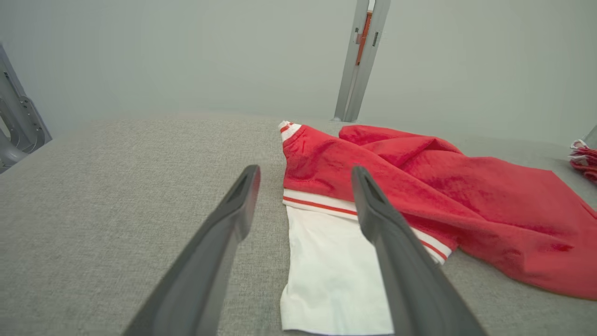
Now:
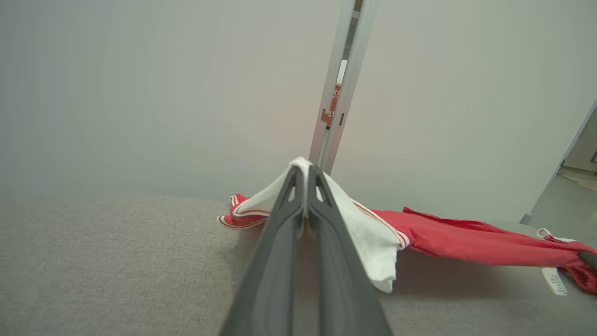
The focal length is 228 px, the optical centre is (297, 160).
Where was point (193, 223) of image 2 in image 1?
[241, 124]
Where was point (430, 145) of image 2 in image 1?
[473, 65]
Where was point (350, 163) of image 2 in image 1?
[383, 87]
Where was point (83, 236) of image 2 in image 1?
[159, 130]
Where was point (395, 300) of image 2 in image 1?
hidden
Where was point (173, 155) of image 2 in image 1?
[214, 84]
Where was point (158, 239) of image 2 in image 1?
[216, 133]
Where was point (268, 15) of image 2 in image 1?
out of view
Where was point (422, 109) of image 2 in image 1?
[467, 23]
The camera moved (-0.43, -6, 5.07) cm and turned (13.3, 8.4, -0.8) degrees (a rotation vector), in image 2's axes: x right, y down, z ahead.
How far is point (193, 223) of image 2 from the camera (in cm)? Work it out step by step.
Same point in image 1: (241, 124)
Lens distortion: small
Corrected for the turn = (241, 124) rotated by (-13.3, -8.4, 0.8) degrees = (205, 176)
Shift in y = 176 - 223 = -47 px
Pixels from centre = 176 - 160 = 16 px
Depth = (focal length · move down - pixels from centre · move ahead) / shift = (228 · (-6) - 16 · 5.07) / (-47) = (-1368 - 81.12) / (-47) = -1449.12 / (-47) = 30.8 cm
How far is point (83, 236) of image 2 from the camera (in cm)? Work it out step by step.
Same point in image 1: (159, 130)
Lens distortion: too large to triangulate
Estimated depth ≈ 24.7 cm
